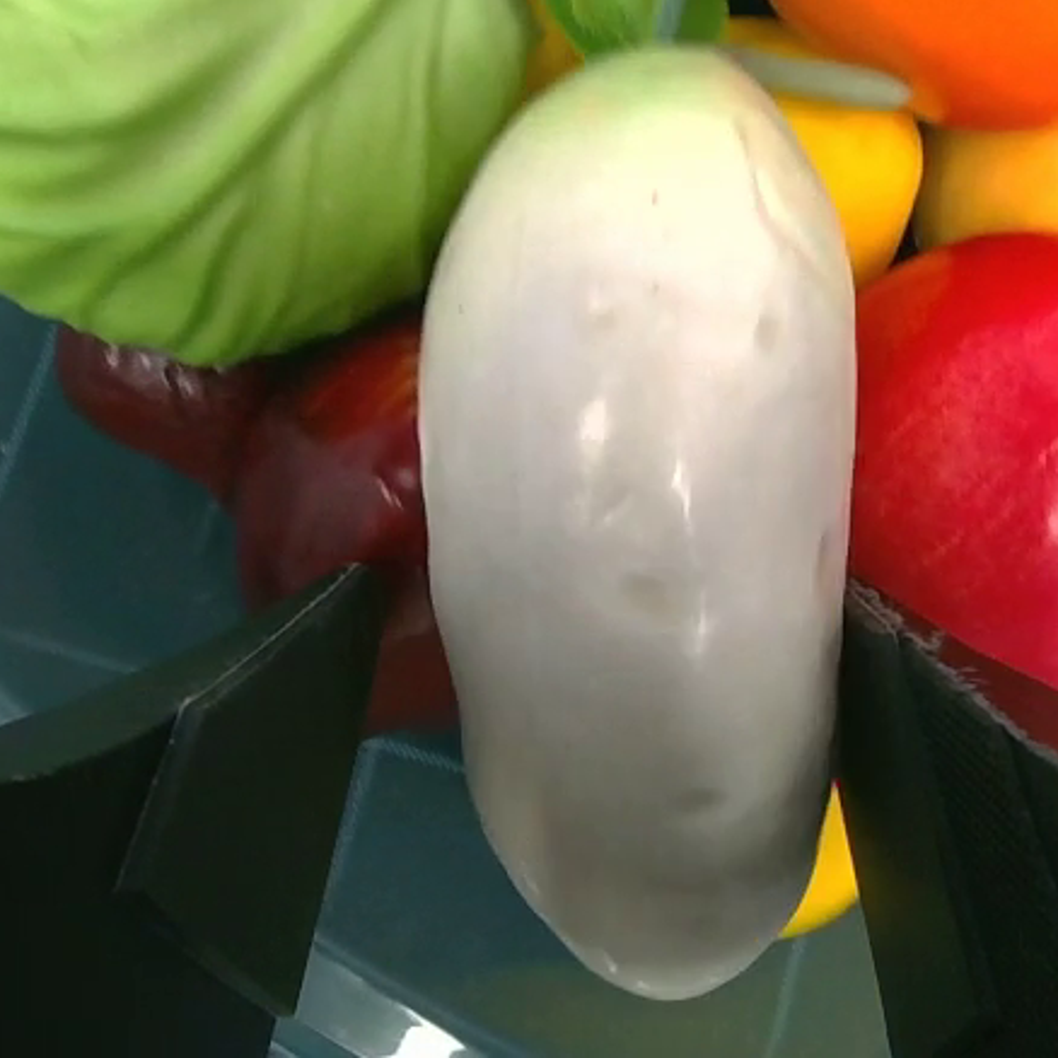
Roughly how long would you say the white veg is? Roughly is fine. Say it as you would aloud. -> one hundred twenty millimetres
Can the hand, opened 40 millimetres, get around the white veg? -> no
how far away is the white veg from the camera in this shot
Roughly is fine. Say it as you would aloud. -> ninety-six millimetres
